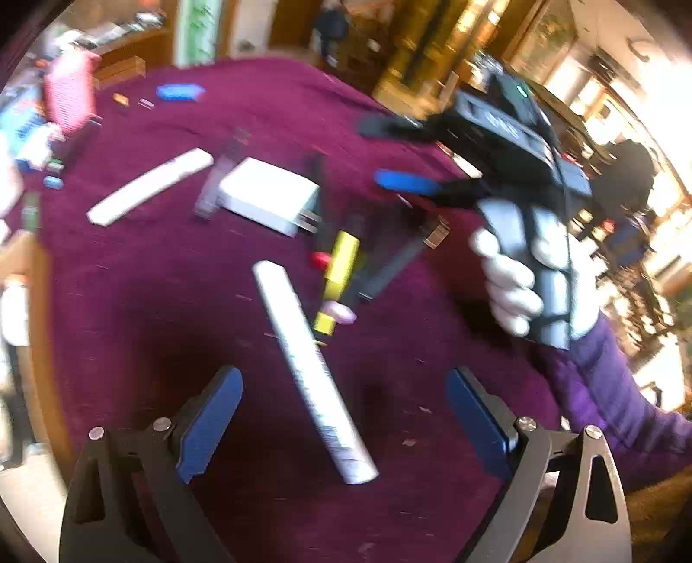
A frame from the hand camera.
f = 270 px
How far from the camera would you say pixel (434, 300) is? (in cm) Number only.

21.3

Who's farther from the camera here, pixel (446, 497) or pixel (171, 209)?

pixel (171, 209)

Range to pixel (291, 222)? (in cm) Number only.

18.8

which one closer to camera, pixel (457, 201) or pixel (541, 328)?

pixel (541, 328)

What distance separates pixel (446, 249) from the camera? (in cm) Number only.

25.1

